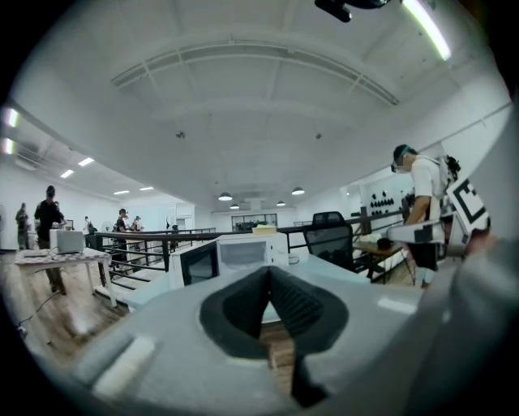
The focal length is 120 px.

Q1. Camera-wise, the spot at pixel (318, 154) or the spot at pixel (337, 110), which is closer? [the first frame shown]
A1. the spot at pixel (337, 110)

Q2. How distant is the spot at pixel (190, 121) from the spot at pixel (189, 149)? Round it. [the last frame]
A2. roughly 97 cm

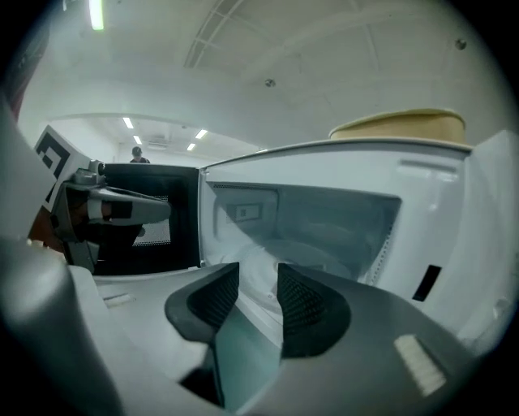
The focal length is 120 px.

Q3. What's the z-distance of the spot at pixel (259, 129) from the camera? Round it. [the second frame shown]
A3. roughly 302 cm

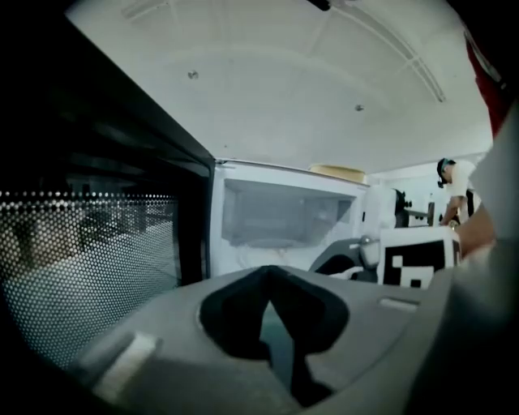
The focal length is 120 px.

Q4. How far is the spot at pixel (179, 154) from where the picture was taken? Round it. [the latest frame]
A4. roughly 10 cm

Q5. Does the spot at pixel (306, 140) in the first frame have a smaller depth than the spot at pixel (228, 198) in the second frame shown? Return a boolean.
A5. false

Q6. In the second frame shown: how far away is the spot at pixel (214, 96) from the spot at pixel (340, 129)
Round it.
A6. roughly 317 cm

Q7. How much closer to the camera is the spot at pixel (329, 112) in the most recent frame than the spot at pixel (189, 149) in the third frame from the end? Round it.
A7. 62 cm

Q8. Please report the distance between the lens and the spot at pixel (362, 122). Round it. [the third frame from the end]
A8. roughly 257 cm

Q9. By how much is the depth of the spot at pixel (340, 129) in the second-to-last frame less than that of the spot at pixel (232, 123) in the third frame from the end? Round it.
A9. 256 cm

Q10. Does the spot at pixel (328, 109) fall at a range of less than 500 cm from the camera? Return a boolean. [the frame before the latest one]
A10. true

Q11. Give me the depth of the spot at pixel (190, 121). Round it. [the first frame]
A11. roughly 237 cm

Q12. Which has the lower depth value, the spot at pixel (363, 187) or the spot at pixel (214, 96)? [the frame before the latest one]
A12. the spot at pixel (363, 187)

